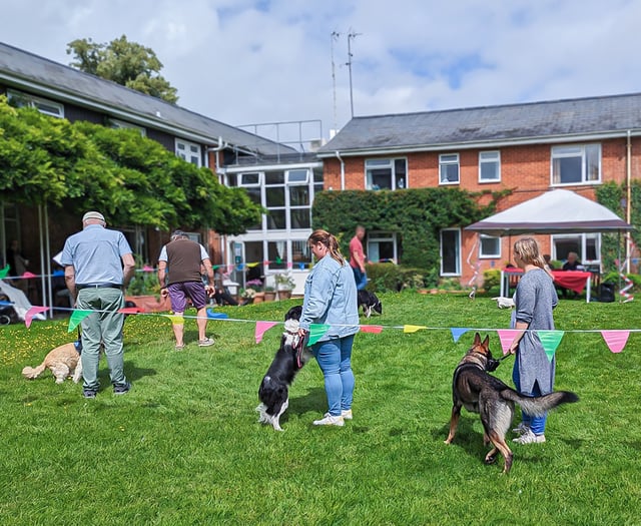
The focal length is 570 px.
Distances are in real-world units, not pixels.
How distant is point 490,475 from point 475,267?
18.7 metres

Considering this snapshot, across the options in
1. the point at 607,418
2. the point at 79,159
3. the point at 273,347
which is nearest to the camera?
the point at 607,418

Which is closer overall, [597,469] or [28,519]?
[28,519]

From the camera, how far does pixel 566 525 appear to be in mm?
3209

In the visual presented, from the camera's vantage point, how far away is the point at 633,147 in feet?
66.8

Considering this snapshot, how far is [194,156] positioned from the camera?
2394 cm

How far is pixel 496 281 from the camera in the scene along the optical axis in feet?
58.2

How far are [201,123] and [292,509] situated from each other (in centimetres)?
2550

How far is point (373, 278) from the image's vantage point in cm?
1852

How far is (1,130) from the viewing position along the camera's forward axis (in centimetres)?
1094

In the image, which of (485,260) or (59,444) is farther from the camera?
(485,260)

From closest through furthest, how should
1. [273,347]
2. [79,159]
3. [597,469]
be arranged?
[597,469] < [273,347] < [79,159]

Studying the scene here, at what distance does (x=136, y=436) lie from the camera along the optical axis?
15.4 feet

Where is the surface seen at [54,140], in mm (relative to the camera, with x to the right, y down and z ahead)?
(-5569, -2559, 11977)

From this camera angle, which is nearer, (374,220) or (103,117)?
(103,117)

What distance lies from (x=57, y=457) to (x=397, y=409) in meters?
2.97

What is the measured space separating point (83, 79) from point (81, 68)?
18693 millimetres

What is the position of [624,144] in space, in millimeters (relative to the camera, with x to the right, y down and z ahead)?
(10864, -4224, 20438)

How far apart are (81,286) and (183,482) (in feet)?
9.07

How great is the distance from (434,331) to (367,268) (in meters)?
10.4

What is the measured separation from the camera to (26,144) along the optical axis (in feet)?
37.3

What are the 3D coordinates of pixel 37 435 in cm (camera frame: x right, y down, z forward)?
(-233, 142, 471)

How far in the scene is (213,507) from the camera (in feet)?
11.2
